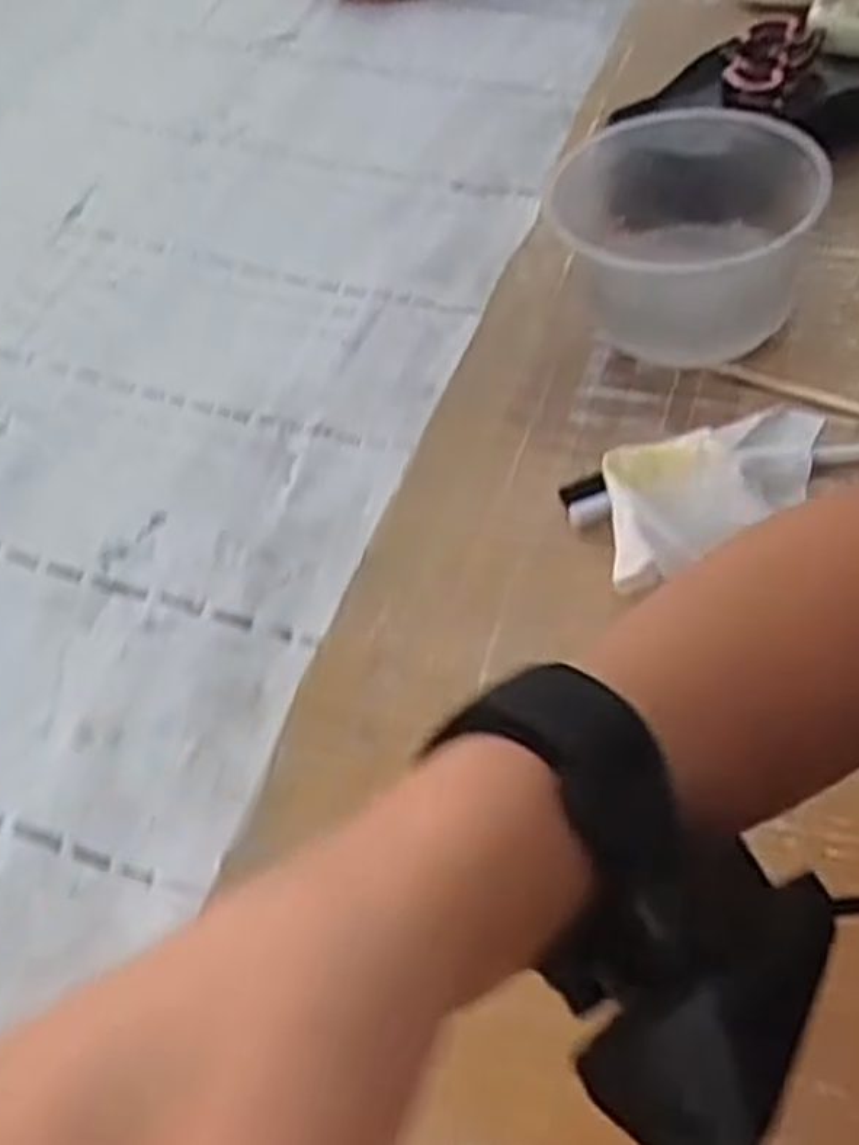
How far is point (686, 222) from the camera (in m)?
0.541
